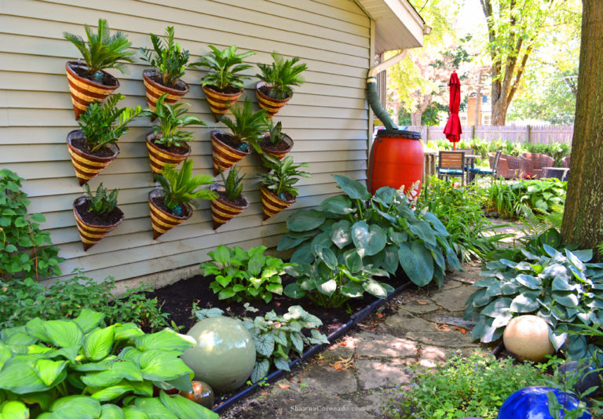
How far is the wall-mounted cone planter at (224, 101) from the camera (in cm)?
371.9
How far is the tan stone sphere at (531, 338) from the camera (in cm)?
261.7
